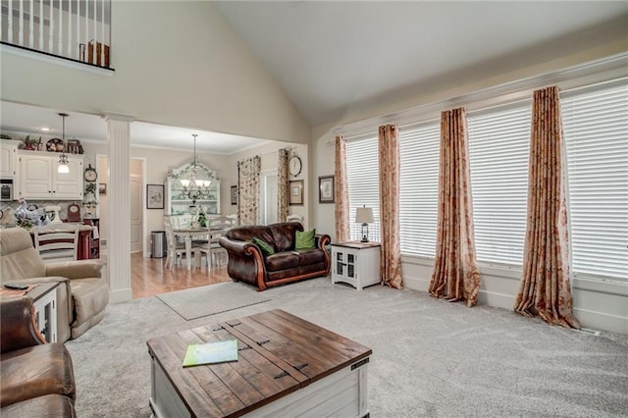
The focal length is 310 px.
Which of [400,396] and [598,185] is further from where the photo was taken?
[598,185]

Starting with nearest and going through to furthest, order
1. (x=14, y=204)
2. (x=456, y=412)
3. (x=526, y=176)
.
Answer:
(x=456, y=412) → (x=526, y=176) → (x=14, y=204)

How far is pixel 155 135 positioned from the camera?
678cm

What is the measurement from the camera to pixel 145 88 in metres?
4.25

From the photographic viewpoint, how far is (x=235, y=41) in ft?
16.9

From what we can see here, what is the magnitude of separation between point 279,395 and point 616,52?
13.6ft

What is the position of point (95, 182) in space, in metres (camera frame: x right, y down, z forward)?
(-4.96, -0.61, 7.05)

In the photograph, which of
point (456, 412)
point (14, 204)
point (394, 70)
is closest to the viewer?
point (456, 412)

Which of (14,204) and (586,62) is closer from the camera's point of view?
(586,62)

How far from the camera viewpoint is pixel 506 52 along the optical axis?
3.52 metres

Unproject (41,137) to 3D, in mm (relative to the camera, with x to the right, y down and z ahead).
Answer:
(-5654, -1477, 6445)

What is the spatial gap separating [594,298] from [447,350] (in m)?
1.75

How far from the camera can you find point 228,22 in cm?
502

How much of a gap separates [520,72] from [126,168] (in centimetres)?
496

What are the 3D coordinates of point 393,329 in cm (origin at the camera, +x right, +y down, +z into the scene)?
(80, 121, 311)

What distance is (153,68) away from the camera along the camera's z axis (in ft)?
14.1

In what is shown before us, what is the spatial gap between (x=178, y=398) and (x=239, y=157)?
25.7ft

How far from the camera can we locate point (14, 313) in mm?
1699

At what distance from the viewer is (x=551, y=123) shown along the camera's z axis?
10.7 feet

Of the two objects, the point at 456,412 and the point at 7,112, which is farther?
the point at 7,112

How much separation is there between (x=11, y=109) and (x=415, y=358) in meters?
6.69

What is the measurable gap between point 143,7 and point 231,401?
5.01m

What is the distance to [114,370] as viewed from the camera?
236cm
